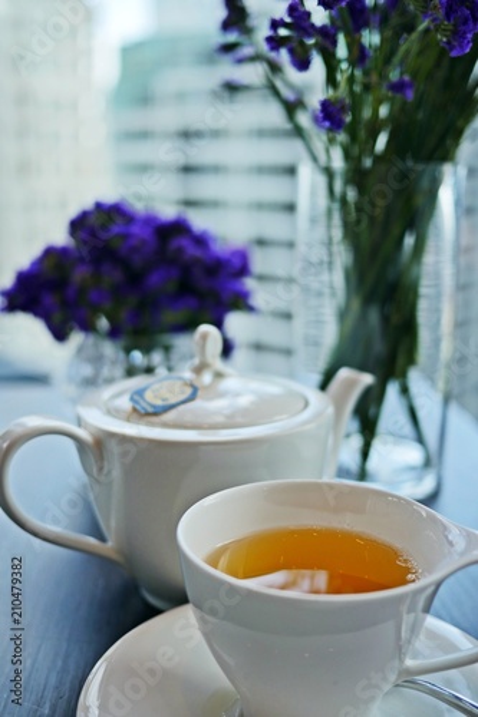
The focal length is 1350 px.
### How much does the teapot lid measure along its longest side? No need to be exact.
97 mm

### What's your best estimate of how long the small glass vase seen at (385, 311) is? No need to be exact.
171 mm

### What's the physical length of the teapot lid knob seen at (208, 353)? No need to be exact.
26 mm

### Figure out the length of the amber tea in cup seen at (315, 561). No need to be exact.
78 mm

